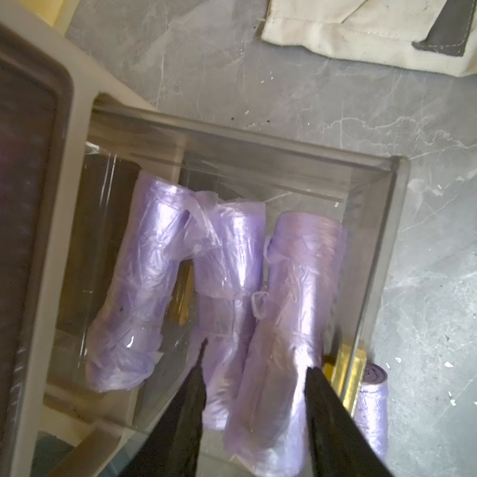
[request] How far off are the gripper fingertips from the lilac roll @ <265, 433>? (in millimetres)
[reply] Roughly 26 millimetres.
